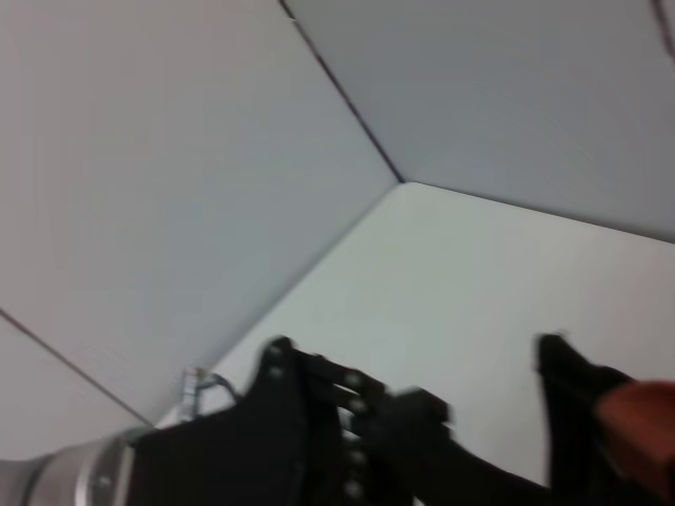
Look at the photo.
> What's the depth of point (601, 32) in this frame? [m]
0.392
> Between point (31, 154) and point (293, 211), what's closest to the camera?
point (31, 154)
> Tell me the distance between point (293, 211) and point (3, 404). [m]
0.357
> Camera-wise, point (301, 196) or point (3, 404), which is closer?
point (3, 404)
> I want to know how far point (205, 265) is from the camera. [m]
0.703
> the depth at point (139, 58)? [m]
0.620
